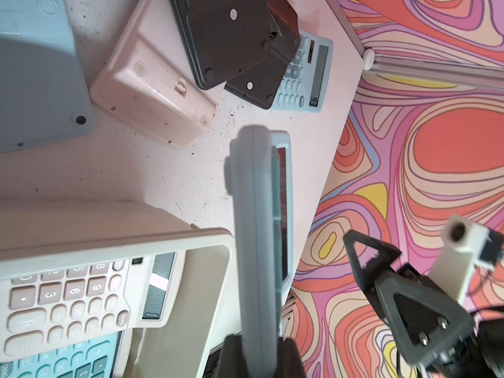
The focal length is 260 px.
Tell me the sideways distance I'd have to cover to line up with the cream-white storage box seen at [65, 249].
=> 12.5cm to the left, more or less.
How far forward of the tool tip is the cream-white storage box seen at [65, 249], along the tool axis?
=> About 6.3cm.
